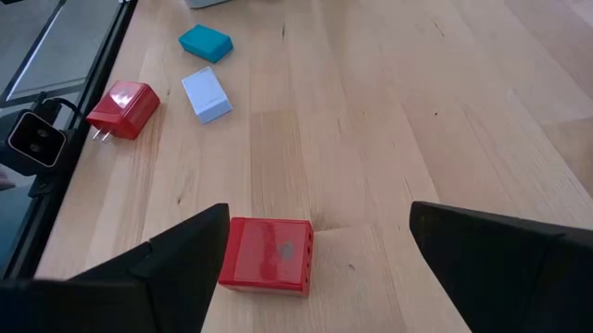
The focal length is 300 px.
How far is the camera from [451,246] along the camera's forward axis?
84 millimetres

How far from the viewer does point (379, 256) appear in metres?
0.204

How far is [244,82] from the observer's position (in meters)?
0.326

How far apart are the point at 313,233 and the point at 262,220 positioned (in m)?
0.042

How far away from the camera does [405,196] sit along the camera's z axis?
0.736ft

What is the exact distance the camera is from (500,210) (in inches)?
8.11

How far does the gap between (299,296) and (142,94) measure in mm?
253

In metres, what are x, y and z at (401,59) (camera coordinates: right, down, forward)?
(0.106, -0.107, 0.302)

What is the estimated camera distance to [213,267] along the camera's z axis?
91 millimetres

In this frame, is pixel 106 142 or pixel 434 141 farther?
pixel 106 142

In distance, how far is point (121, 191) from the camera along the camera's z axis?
277 millimetres

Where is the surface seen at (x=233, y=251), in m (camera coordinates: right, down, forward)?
(-0.041, 0.056, 0.196)

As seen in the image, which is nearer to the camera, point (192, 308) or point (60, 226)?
point (192, 308)

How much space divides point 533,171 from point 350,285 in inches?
6.17

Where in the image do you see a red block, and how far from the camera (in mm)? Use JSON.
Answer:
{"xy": [269, 256], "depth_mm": 190}

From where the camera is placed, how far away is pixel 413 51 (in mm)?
305

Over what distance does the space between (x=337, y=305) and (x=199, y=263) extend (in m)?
0.139

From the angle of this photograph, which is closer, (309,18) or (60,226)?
(60,226)
